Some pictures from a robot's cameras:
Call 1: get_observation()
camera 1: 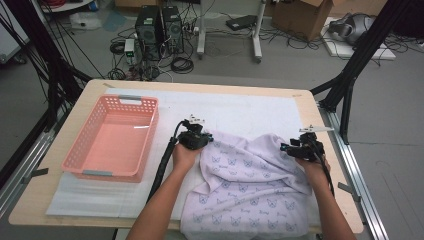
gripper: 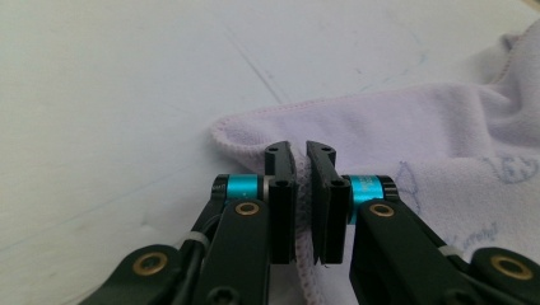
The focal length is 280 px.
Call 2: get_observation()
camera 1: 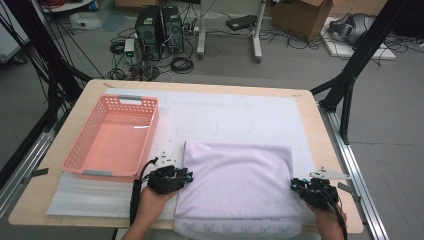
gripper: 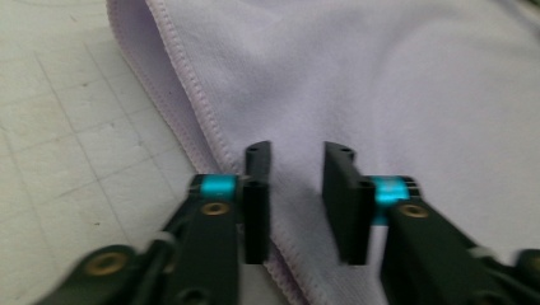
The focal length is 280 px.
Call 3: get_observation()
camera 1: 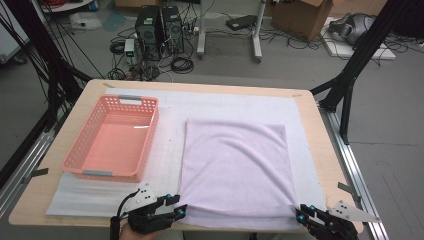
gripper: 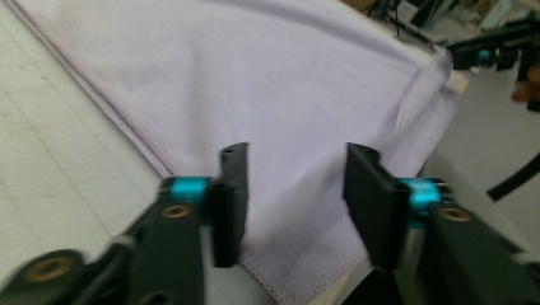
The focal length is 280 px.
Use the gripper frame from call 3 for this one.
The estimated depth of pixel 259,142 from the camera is 18.0 centimeters.
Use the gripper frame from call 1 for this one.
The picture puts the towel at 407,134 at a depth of 14.1 centimeters.
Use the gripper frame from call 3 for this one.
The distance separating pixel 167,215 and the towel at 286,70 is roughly 21.2 centimeters.
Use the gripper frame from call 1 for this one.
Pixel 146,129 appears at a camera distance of 11.7 centimeters.
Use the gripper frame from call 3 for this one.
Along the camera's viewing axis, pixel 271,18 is 32.9 centimeters out.
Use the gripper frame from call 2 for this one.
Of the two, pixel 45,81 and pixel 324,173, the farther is pixel 45,81.
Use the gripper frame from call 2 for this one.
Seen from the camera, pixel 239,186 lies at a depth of 7.7 centimeters.
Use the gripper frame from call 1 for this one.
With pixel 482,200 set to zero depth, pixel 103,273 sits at -3.1 centimeters.
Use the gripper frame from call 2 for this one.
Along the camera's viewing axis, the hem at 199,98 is 9.4 centimeters out.
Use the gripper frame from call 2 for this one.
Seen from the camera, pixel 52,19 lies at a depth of 13.7 centimeters.
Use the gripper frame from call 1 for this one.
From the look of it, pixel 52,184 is 9.7 centimeters from the camera.
